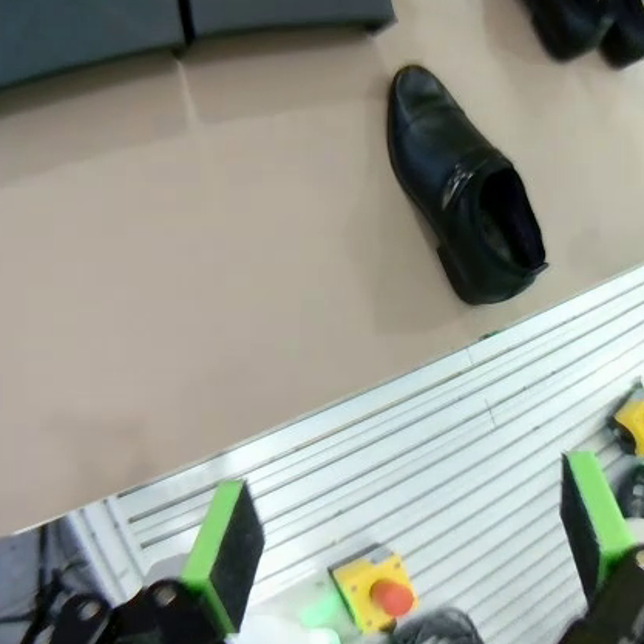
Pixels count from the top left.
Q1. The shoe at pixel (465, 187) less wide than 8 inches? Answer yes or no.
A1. yes

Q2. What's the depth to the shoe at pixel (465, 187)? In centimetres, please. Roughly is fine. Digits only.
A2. 51

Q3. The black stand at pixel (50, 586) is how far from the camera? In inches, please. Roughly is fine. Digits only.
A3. 40

